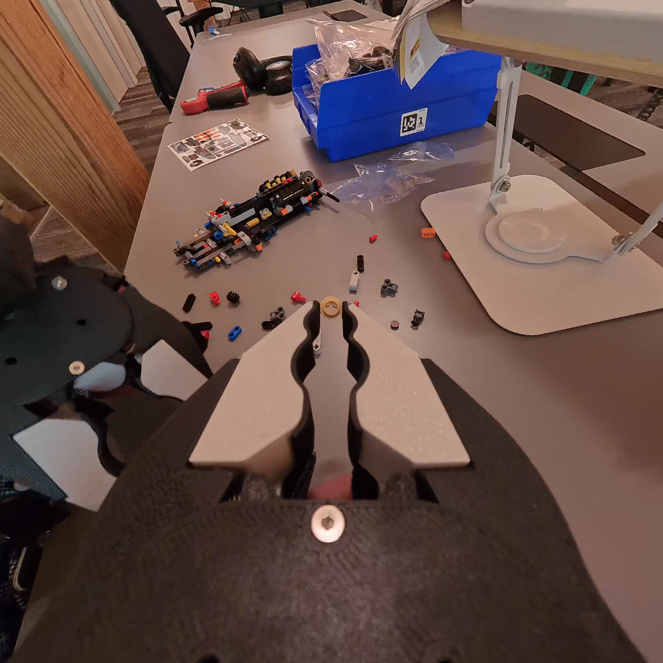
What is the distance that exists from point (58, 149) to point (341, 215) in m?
0.631

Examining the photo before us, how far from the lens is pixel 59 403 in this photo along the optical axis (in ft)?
0.467

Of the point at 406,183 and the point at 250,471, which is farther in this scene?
the point at 406,183

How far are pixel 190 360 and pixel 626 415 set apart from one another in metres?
0.300

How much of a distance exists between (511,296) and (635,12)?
0.580 ft

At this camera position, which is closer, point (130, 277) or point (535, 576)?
point (535, 576)

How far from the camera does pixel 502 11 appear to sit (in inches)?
7.20

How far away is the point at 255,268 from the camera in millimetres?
330

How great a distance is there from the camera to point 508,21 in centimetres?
18.5

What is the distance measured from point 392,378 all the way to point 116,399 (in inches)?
10.72

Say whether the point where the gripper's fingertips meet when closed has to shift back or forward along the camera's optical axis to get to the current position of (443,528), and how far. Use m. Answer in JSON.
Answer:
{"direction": "back", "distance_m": 0.104}

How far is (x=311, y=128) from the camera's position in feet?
1.410

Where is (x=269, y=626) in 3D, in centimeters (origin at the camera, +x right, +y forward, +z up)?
(-0.9, 3.9, -4.1)

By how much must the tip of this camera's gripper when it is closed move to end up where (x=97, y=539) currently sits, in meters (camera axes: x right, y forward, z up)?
(-0.043, -0.102, -0.053)

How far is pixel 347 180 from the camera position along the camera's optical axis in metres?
0.414

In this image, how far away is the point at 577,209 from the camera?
0.316 m

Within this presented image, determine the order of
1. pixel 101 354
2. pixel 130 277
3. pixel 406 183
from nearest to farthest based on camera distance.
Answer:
pixel 101 354
pixel 130 277
pixel 406 183

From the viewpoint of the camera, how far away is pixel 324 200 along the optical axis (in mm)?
392

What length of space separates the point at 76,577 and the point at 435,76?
0.544 m

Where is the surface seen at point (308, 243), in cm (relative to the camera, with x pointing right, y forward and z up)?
(-2.8, 34.4, 10.9)

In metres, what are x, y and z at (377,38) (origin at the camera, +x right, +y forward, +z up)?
(0.066, 0.401, 0.422)

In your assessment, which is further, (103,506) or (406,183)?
(406,183)

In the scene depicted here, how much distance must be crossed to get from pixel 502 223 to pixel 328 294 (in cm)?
20.6

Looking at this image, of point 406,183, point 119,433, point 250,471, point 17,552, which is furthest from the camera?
point 406,183

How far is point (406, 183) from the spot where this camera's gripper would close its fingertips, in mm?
310

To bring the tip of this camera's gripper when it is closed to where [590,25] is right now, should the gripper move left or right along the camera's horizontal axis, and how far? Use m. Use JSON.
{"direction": "right", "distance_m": 0.143}

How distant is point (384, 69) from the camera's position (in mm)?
360
